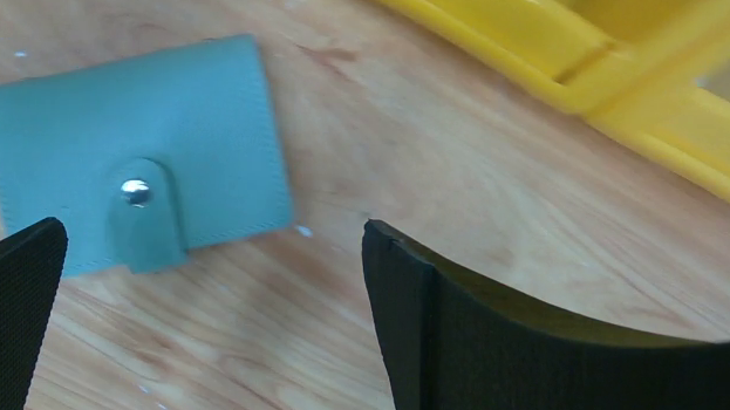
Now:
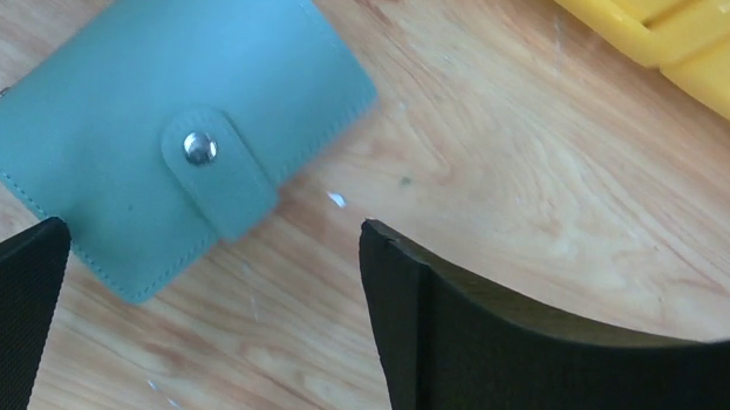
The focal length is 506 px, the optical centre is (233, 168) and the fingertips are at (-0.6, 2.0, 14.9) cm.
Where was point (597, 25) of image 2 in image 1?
[518, 80]
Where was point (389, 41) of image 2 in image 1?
[347, 94]
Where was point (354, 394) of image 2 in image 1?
[323, 405]
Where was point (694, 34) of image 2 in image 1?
[599, 88]
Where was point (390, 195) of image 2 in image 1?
[352, 226]
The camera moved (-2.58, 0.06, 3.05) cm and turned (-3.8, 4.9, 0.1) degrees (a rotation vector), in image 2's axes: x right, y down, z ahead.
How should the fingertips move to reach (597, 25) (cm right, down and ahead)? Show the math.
Same point in image 1: (518, 80)
Lens distortion: small
Without the rotation = (518, 80) rotated by (3.8, -4.9, -0.1) degrees = (467, 49)
Shift in x = 467 - 597 = -130 px
Pixels from centre = 467 - 233 = 234 px
Depth = (focal length * move right - pixels from centre * move ahead) / shift = (506 * (-2.58) - 234 * 3.05) / (-130) = (-1305.48 - 713.7) / (-130) = -2019.18 / (-130) = 15.5 cm
Right of the camera ~ 11.3 cm
Down from the camera ~ -4.4 cm
From the fingertips = (right, down, depth) - fingertips = (11.3, -4.4, 15.5) - (-0.6, 2.0, 14.9) = (11.9, -6.4, 0.6) cm
If I closed now, would that point be between the fingertips? no
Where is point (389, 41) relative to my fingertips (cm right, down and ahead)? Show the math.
Same point in image 1: (347, 94)
Lens distortion: small
Without the rotation = (347, 94) rotated by (3.8, -4.9, -0.1) degrees = (303, 61)
Shift in x = 303 - 389 = -86 px
Pixels from centre = 303 - 233 = 70 px
Depth = (focal length * move right - pixels from centre * move ahead) / shift = (506 * (-2.58) - 70 * 3.05) / (-86) = (-1305.48 - 213.5) / (-86) = -1518.98 / (-86) = 17.7 cm
Right of the camera = (x - centre x) * depth / focal length = (389 - 233) * 17.7 / 506 = 5.5 cm
Down from the camera = (y - centre y) * depth / focal length = (41 - 168) * 17.7 / 506 = -4.4 cm
From the fingertips = (right, down, depth) - fingertips = (5.5, -4.4, 17.7) - (-0.6, 2.0, 14.9) = (6.1, -6.4, 2.8) cm
If I closed now, would that point be between the fingertips? no
